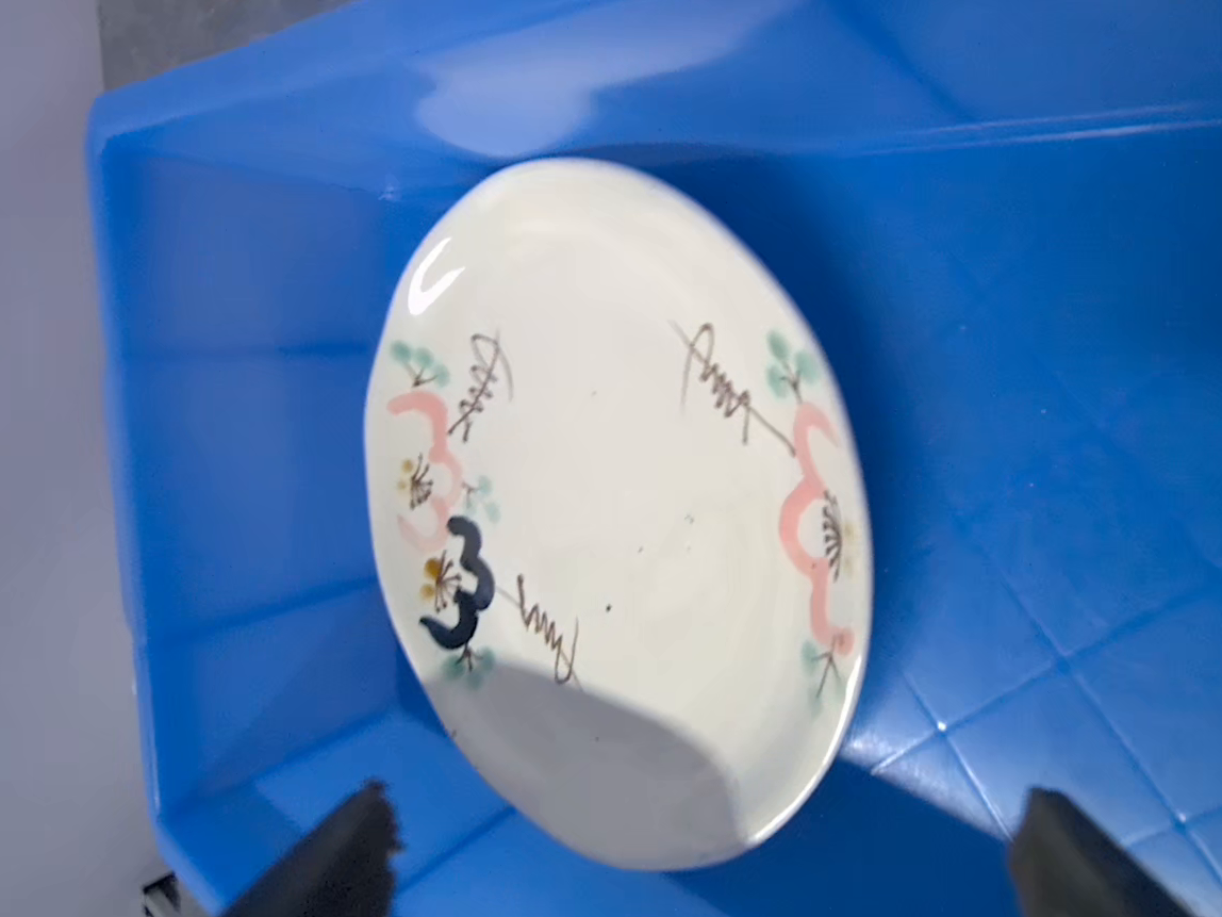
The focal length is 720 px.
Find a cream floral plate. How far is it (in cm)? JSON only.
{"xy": [617, 480], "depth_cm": 22.3}
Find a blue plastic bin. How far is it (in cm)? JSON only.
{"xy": [1199, 134], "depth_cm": 13.9}
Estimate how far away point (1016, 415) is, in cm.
16.4
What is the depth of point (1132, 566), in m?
0.153
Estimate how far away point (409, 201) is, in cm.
28.3
